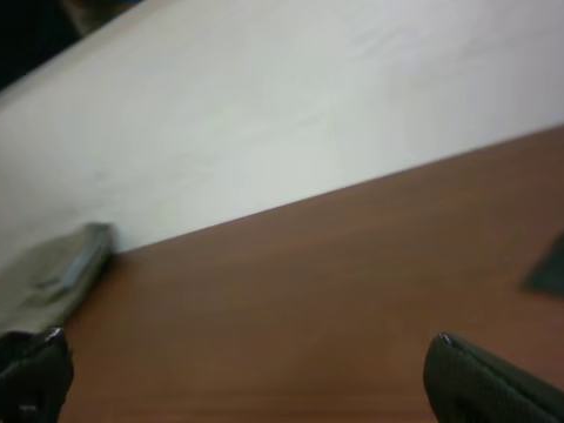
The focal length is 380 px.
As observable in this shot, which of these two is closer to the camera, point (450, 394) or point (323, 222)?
point (450, 394)

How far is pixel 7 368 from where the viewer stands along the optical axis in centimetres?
6.7

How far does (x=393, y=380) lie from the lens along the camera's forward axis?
11.59 inches

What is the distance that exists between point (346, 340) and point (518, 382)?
0.285m

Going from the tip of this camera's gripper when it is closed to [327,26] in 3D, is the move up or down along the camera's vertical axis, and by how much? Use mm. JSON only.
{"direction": "up", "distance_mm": 290}

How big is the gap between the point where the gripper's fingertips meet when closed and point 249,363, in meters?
0.284

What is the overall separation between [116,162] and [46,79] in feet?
0.595

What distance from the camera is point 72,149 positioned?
68.0cm

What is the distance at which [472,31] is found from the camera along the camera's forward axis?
51.5 centimetres

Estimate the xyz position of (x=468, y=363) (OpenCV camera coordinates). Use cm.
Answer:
(3.8, 3.1, 8.2)

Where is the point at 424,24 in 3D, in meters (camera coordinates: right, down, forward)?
(0.187, -0.248, 0.517)

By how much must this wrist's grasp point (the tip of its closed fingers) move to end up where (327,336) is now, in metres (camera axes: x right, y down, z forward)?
(0.049, 0.080, 0.260)

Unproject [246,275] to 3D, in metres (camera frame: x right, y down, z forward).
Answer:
(-0.047, 0.083, 0.492)

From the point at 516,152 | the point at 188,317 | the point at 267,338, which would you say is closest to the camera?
the point at 267,338

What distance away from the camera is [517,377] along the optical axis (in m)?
0.072

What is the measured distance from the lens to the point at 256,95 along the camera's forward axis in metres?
0.590

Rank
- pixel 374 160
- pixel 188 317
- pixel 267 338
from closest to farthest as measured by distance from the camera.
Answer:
pixel 267 338 → pixel 188 317 → pixel 374 160

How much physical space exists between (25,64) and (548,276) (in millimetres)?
814

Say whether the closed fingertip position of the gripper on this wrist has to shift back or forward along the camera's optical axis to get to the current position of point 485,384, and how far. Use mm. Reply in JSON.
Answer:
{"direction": "back", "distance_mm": 19}

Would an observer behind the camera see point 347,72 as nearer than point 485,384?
No

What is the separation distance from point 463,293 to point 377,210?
18.9cm

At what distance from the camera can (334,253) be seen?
0.467 meters

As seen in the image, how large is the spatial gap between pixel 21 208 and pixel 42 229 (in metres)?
0.062

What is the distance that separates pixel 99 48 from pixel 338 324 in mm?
549

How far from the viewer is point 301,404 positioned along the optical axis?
0.300 metres

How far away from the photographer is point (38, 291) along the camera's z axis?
602mm

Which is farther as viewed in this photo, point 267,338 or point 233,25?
point 233,25
